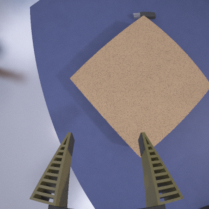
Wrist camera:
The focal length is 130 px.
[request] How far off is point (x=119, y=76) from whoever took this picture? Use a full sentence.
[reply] Point (x=119, y=76) has a depth from the camera of 18.9 cm.
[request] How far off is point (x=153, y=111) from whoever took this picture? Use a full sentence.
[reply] Point (x=153, y=111) has a depth from the camera of 18.0 cm.
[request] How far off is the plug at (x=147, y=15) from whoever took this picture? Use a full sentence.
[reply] The plug at (x=147, y=15) has a depth from the camera of 20.8 cm.
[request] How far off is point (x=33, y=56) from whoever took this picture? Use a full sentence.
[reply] Point (x=33, y=56) has a depth from the camera of 114.4 cm.
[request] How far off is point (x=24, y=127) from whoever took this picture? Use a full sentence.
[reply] Point (x=24, y=127) has a depth from the camera of 116.6 cm.
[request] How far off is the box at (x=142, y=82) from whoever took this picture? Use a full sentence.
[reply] The box at (x=142, y=82) has a depth from the camera of 18.3 cm.
